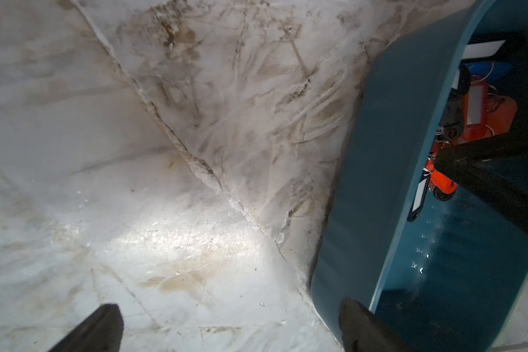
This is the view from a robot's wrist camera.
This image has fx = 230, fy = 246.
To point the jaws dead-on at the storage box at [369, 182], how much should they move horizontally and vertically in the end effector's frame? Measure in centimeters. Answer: 8.8 cm right and 2.0 cm up
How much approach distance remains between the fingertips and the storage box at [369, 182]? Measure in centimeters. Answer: Around 7.0 cm
